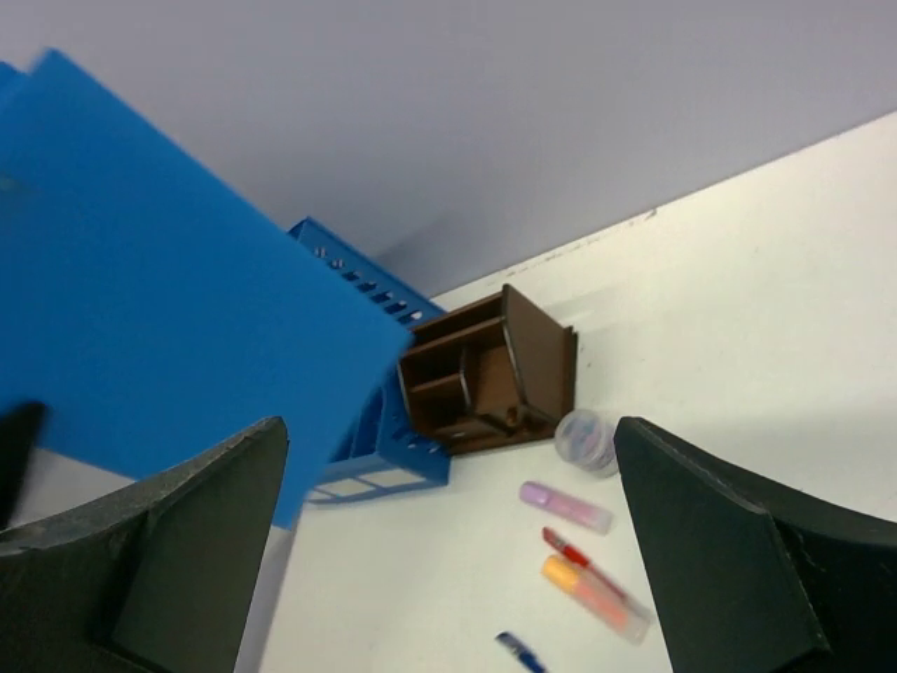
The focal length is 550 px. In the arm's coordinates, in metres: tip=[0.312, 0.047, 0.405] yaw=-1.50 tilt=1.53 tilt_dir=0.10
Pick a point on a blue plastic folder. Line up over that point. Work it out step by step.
Blue plastic folder: pixel (170, 321)
Spot straight below the gripper: (846, 642)
Error right in the picture ≈ -0.229 m
Error up in the picture ≈ 0.161 m
Picture right, in the arm's axes = (cos(yaw), sin(yaw)) = (cos(-1.50), sin(-1.50)) = (0.071, -0.997)
Picture up, in the arm's axes = (-sin(yaw), cos(yaw)) = (0.997, 0.071)
Move = error right × picture right + error up × picture up = -0.229 × (0.071, -0.997) + 0.161 × (0.997, 0.071) = (0.144, 0.240) m
Target = tip + move = (0.312, 0.047) + (0.144, 0.240) = (0.456, 0.287) m
Distance to move = √(0.144² + 0.240²) = 0.280 m
Already lined up (within 0.02 m)? 0.280 ≥ 0.02, so no
